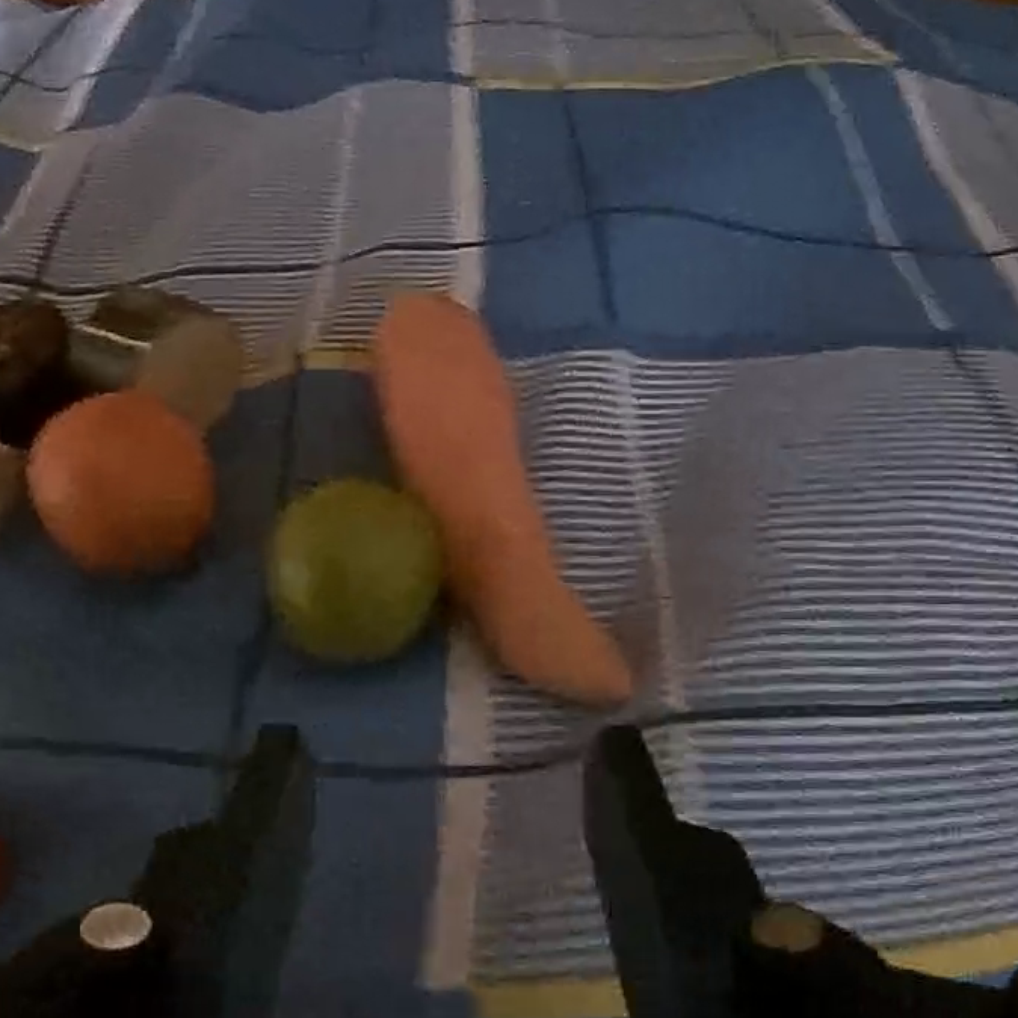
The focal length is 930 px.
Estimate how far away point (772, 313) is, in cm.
23.3
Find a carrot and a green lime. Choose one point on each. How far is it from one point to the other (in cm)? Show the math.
Carrot: pixel (446, 399), depth ~ 19.1 cm
Green lime: pixel (354, 570), depth ~ 16.3 cm
Gap across the image ~ 3.7 cm
Depth gap = 19.1 - 16.3 = 2.8 cm
Total distance = sqrt(gap across the image**2 + depth gap**2) = sqrt(3.7**2 + 2.8**2) = 4.6 cm
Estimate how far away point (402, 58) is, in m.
0.346
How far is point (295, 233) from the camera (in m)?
0.276
